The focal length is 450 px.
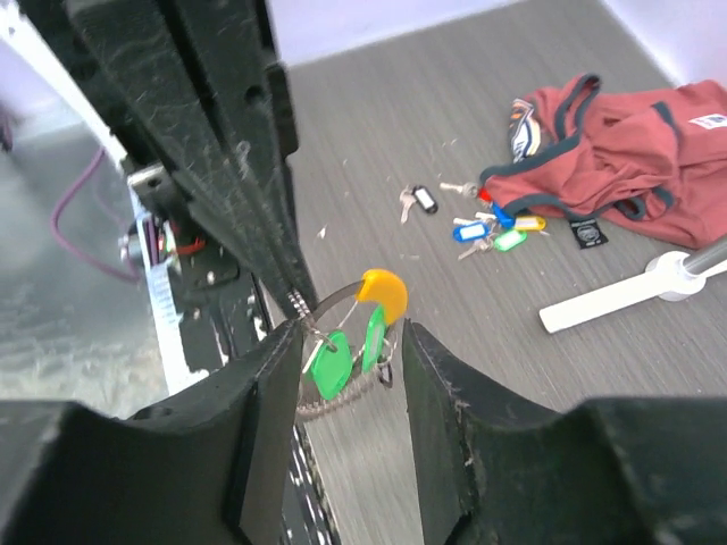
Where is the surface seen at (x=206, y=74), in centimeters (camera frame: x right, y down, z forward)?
(-4.7, -6.4, 13.9)

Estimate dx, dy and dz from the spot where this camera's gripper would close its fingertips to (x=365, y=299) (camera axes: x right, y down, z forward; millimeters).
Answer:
(6, -8, 59)

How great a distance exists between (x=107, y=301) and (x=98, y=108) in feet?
1.600

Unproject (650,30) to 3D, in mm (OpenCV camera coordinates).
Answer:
(483, -408, 728)

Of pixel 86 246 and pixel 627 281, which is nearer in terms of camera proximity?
pixel 627 281

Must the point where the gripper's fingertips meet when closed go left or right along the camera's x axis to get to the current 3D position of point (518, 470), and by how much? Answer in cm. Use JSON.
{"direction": "right", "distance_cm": 2.1}

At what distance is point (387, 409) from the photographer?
50.5cm

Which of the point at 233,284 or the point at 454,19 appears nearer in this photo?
the point at 233,284

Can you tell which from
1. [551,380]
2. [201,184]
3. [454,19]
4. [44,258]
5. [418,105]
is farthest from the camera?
[454,19]

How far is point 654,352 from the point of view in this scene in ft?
1.709

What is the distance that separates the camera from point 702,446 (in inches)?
1.29

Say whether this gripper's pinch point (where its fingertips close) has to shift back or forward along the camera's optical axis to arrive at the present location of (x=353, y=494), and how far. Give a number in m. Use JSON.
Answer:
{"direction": "forward", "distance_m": 0.321}

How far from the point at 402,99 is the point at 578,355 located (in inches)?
17.86

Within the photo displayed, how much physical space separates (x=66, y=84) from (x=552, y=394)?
593mm

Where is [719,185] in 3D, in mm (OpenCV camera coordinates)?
(491, -125, 598)

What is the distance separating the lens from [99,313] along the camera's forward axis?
1.848 feet

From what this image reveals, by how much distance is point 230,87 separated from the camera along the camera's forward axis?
5.61 inches

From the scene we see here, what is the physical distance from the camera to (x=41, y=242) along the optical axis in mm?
610

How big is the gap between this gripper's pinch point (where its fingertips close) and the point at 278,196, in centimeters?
5.4

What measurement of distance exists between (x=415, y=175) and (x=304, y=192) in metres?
0.159

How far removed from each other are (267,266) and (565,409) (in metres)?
0.453

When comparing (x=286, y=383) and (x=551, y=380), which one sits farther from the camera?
(x=551, y=380)

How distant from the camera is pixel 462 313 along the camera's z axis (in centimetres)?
54.9

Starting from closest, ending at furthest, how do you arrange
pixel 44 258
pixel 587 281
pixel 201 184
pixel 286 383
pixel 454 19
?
pixel 286 383
pixel 201 184
pixel 587 281
pixel 44 258
pixel 454 19

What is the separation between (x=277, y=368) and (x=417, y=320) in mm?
455

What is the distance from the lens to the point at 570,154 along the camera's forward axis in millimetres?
567

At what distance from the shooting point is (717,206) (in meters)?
0.583
